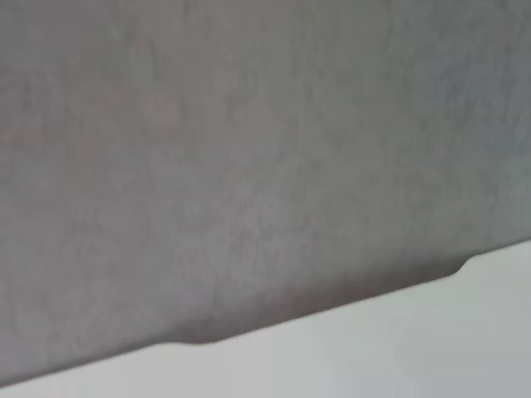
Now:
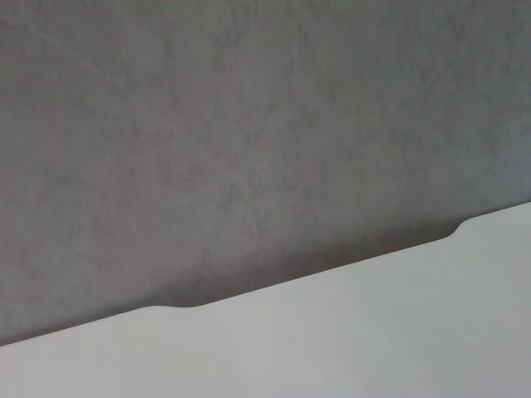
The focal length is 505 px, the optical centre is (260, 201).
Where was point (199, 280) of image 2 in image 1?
[211, 319]
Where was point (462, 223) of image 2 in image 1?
[466, 261]
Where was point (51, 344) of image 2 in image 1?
[71, 382]
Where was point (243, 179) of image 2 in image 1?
[251, 223]
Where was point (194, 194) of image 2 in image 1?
[206, 237]
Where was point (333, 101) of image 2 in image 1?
[337, 150]
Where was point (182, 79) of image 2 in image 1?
[194, 133]
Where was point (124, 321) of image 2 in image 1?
[139, 360]
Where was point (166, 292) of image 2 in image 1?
[179, 331]
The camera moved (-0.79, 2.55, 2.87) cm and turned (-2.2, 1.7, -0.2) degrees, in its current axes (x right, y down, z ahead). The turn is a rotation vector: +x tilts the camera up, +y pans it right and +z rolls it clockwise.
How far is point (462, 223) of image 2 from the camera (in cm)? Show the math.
Same point in image 1: (466, 261)
Lens distortion: small
Corrected for the turn = (466, 261) rotated by (2.2, -1.7, 0.2) degrees = (448, 242)
Disparity in y = 242 - 223 = 19 px
Pixels from centre = 242 - 201 = 41 px
Depth = (focal length × move down - pixels from centre × move ahead) / disparity = (505 × 2.55 - 41 × 2.87) / 19 = (1287.75 - 117.67) / 19 = 1170.08 / 19 = 61.6 cm
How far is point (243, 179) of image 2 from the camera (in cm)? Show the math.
Same point in image 1: (251, 223)
Lens distortion: small
Corrected for the turn = (251, 223) rotated by (2.2, -1.7, 0.2) degrees = (236, 204)
Disparity in y = 204 - 179 = 25 px
Pixels from centre = 204 - 201 = 3 px
Depth = (focal length × move down - pixels from centre × move ahead) / disparity = (505 × 2.55 - 3 × 2.87) / 25 = (1287.75 - 8.61) / 25 = 1279.14 / 25 = 51.2 cm
